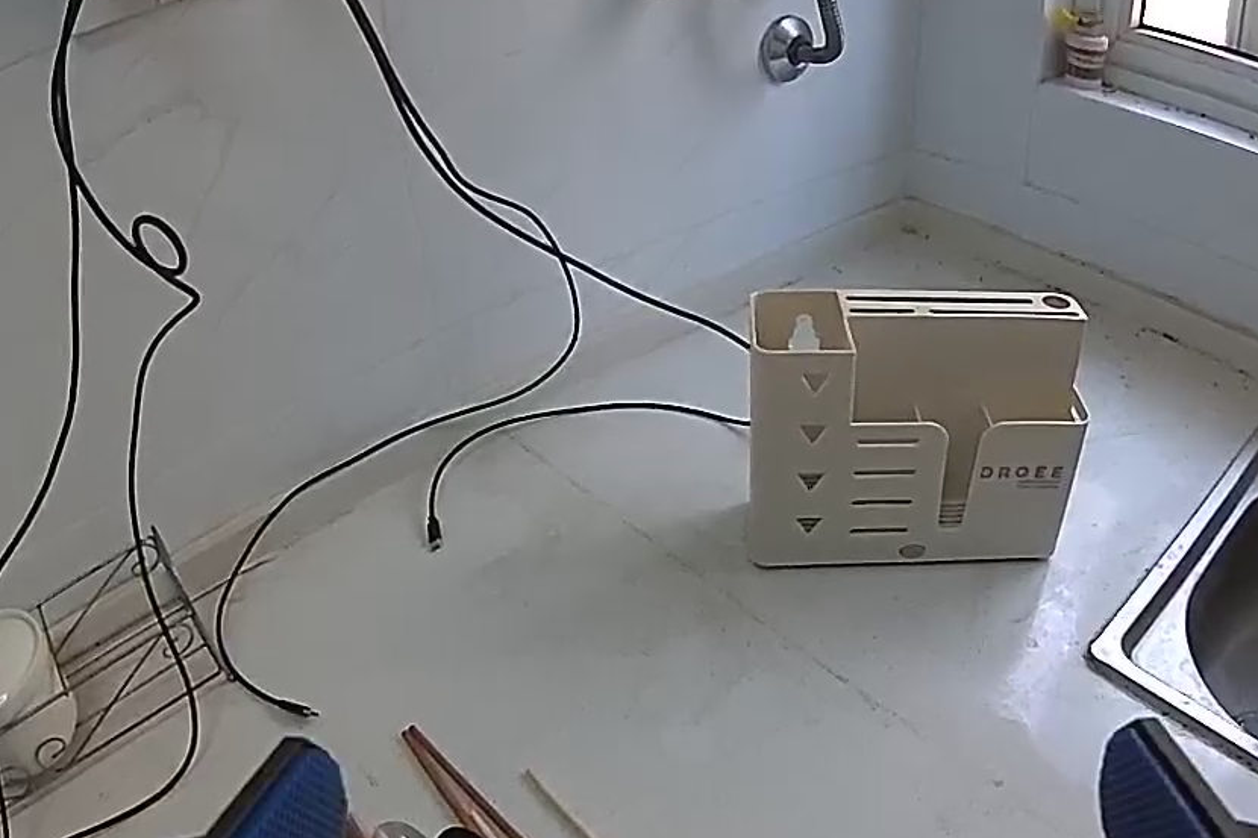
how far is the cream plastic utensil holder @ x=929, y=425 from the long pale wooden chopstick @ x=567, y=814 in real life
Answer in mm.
I'd say 307 millimeters.
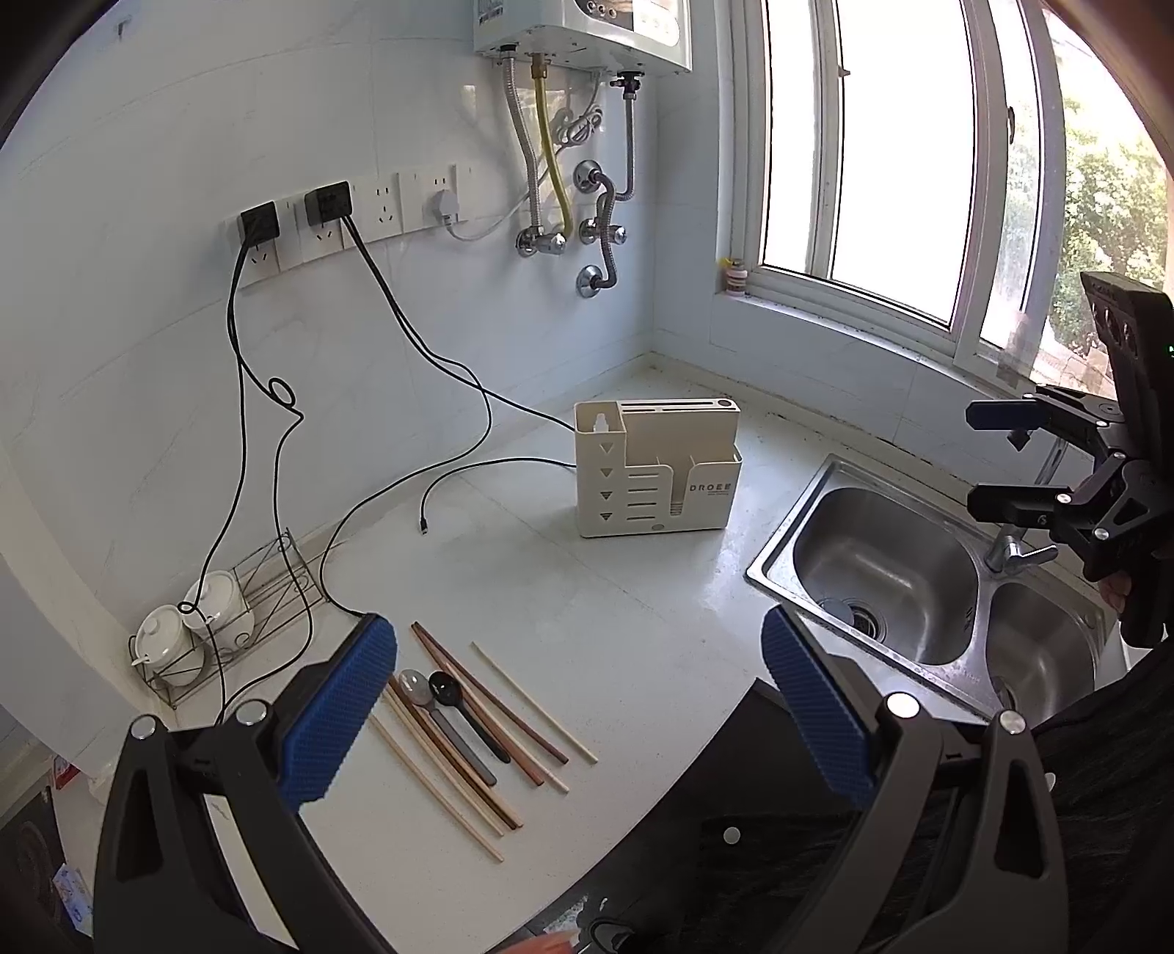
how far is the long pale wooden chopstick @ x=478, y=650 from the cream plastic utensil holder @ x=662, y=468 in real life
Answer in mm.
I'd say 307 millimeters.
